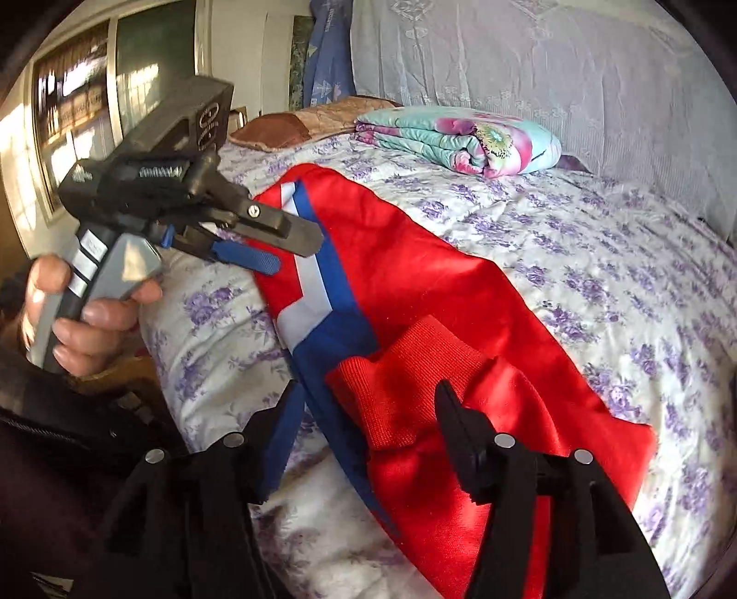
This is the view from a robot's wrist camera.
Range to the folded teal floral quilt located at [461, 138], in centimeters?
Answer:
46.4 cm
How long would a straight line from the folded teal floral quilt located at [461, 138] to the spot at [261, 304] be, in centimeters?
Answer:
49.9 cm
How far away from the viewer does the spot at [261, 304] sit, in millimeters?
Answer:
213 mm
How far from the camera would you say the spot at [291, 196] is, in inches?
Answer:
11.1 in
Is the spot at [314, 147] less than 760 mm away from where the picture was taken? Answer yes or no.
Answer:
yes
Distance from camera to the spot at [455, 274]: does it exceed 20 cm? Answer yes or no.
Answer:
yes
